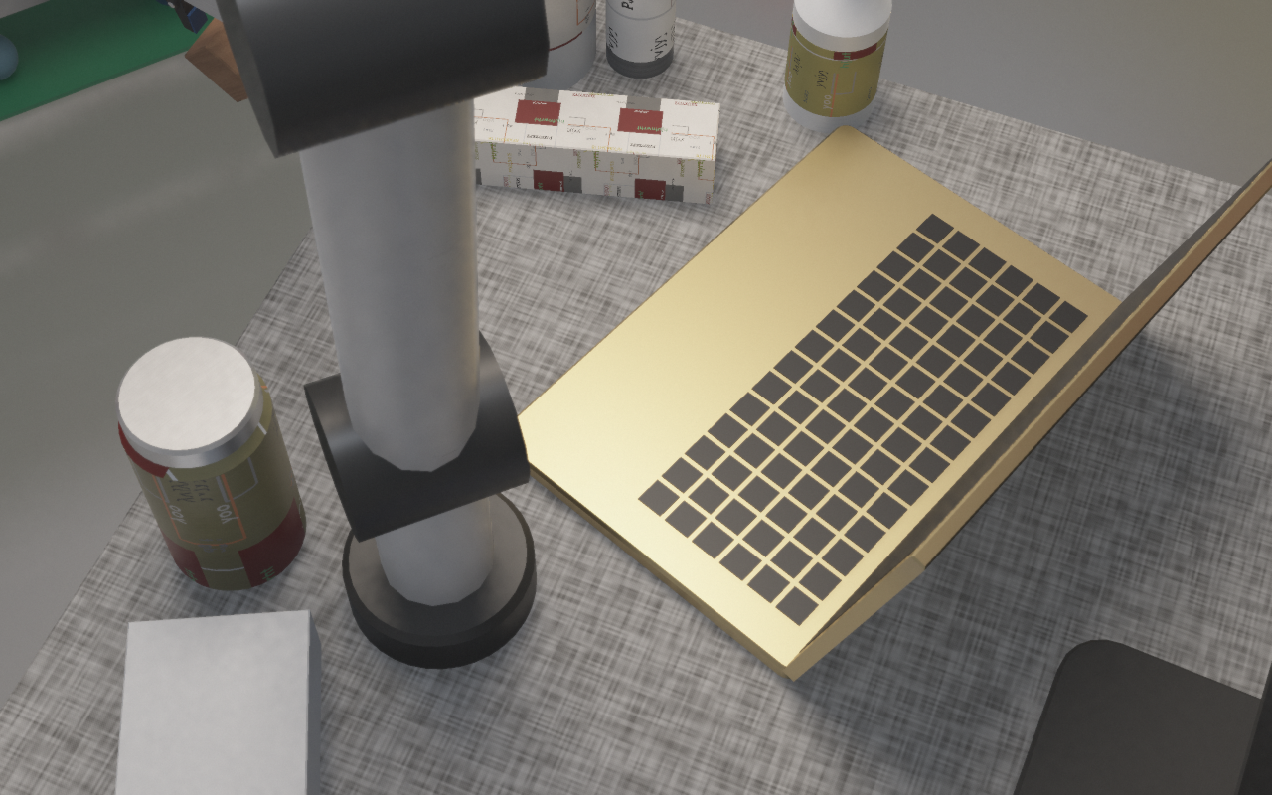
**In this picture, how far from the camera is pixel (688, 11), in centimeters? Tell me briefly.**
222.9 cm.

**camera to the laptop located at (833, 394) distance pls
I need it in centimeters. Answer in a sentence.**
The camera is 97.8 cm from the laptop located at (833, 394).

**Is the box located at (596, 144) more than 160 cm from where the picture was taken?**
No

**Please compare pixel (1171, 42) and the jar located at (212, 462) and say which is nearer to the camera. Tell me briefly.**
Looks like the jar located at (212, 462).

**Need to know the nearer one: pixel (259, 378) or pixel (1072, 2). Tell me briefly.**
Pixel (259, 378).

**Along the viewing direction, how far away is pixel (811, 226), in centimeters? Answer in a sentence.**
The depth is 104.2 cm.

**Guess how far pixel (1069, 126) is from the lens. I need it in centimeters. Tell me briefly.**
213.3 cm.

